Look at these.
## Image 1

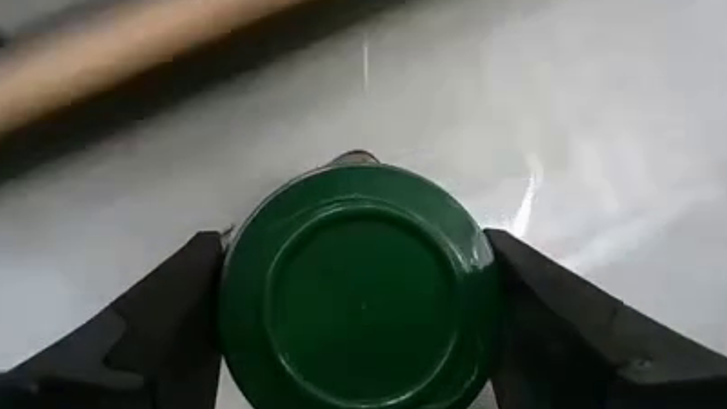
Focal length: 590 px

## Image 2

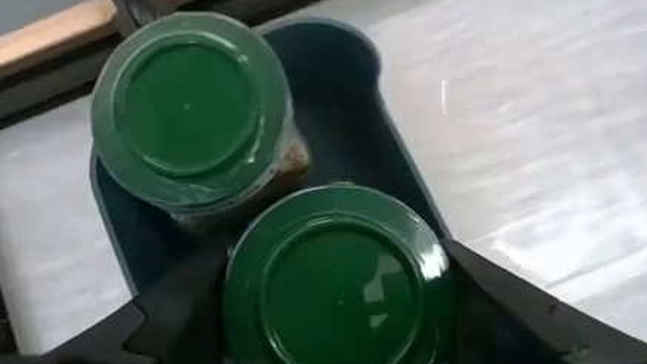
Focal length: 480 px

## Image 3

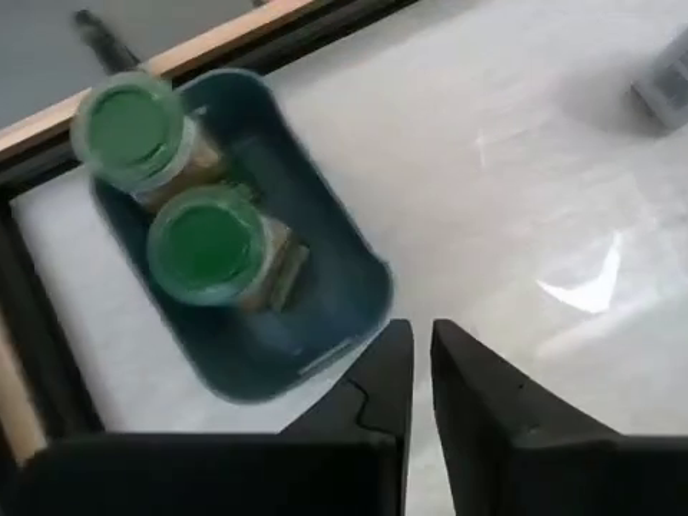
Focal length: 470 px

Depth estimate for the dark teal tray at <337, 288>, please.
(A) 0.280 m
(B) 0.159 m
(A)
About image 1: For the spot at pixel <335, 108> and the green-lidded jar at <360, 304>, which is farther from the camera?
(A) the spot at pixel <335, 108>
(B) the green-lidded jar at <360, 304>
(A)
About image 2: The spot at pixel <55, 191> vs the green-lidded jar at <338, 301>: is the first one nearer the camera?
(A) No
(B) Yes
(A)
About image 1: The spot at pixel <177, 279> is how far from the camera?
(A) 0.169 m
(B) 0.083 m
(B)
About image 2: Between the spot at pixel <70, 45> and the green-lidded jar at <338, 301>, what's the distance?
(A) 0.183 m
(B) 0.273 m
(A)
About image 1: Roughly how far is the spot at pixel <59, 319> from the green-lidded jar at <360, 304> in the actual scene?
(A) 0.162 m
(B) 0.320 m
(A)
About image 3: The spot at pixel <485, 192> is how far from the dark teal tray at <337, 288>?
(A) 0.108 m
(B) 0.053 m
(A)
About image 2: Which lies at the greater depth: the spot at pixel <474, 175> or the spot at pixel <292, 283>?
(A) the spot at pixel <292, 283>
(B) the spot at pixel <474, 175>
(B)
